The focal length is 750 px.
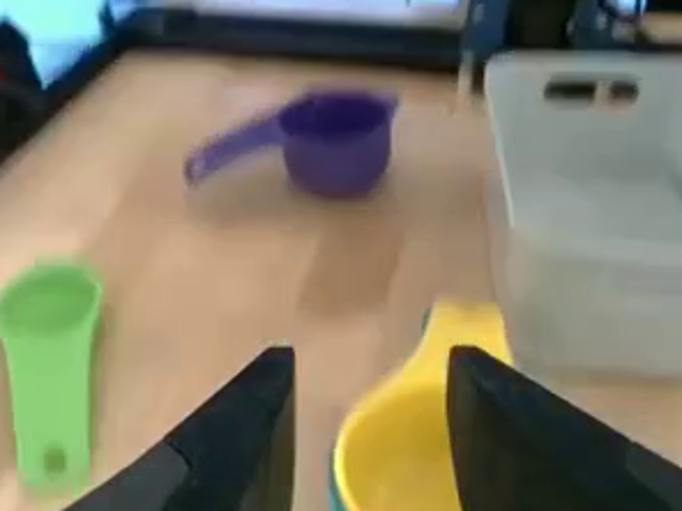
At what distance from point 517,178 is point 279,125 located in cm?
16.0

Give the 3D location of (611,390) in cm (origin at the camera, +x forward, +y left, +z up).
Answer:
(35.9, -12.7, -6.3)

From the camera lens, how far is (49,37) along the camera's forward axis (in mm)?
2933

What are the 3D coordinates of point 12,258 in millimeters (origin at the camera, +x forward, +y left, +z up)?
(435, 197, -2)

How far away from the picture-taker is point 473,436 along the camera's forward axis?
93 millimetres

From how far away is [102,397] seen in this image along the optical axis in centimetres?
35.0

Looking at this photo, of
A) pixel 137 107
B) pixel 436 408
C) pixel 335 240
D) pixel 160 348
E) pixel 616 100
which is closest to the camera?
pixel 436 408

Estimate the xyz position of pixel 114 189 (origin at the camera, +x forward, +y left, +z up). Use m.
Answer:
(0.497, 0.154, 0.045)

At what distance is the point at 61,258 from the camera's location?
1.427ft

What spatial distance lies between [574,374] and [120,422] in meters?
0.215

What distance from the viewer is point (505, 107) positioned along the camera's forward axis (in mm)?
478

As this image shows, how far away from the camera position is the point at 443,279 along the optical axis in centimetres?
42.3

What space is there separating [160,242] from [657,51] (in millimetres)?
441

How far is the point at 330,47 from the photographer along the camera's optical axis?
65.3 centimetres

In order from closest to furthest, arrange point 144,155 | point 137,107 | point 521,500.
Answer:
point 521,500
point 144,155
point 137,107

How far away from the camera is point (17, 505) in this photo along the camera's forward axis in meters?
0.303

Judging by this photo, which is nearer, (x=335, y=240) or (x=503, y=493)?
(x=503, y=493)

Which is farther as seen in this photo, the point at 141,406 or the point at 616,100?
the point at 616,100

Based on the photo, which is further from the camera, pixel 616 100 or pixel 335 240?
pixel 616 100

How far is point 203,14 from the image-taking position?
709mm

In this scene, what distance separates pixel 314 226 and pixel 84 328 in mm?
160

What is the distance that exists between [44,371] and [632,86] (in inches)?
15.55

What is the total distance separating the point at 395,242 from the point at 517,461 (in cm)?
37.2
